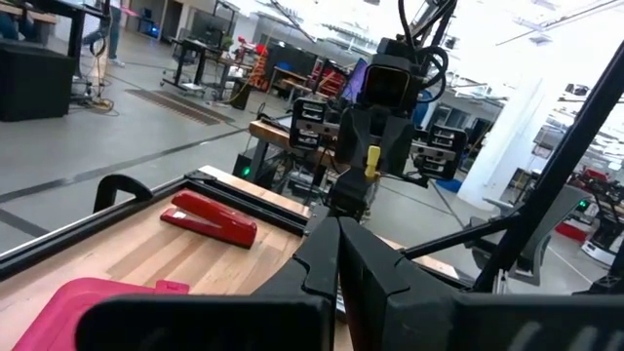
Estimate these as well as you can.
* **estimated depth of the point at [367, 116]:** 0.35 m
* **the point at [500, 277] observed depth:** 0.67 m
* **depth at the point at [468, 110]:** 5.25 m
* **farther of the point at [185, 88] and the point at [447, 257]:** the point at [185, 88]
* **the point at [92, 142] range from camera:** 2.76 m
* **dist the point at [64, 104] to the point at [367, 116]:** 3.66 m
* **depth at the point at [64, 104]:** 3.00 m
